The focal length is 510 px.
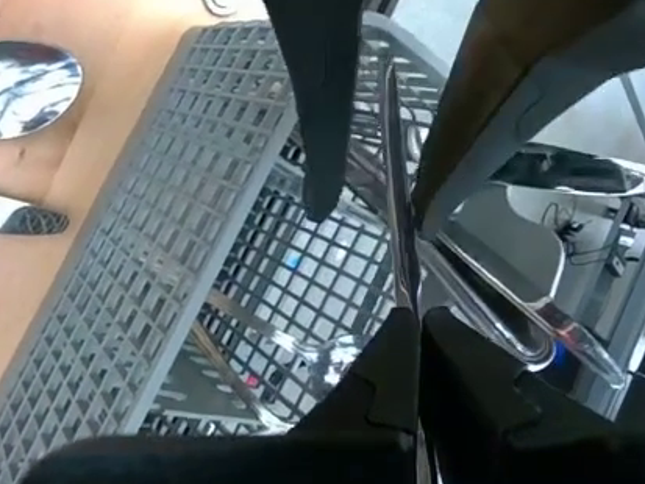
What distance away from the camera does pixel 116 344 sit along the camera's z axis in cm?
19.2

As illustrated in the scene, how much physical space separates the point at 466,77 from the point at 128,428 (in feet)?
0.480

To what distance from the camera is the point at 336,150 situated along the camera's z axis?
0.108m

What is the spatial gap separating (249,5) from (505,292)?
0.218m

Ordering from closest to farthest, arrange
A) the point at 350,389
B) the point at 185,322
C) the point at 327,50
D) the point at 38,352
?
the point at 350,389 < the point at 327,50 < the point at 185,322 < the point at 38,352

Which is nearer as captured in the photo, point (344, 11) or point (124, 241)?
point (344, 11)

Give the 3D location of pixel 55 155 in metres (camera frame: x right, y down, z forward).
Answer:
(-0.128, -0.042, 0.253)

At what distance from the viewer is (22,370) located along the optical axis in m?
0.249

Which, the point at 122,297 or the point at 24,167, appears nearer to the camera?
the point at 122,297

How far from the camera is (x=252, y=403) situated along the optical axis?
0.757 ft

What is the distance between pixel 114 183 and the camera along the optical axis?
254mm

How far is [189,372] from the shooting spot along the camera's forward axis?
0.744 ft

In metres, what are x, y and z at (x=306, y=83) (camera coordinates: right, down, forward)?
(-0.003, -0.030, 0.095)

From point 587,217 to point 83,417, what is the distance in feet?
9.186

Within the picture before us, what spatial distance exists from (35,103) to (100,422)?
13.6cm

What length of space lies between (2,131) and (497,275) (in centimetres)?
21.4

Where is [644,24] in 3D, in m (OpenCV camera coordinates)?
(0.049, -0.033, 0.072)

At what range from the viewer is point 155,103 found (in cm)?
25.5

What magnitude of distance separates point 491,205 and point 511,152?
9.4 cm

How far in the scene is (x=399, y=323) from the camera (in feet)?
0.304

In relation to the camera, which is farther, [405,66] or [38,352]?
[38,352]

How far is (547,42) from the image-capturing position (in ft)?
0.266

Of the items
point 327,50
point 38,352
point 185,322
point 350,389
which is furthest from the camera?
point 38,352
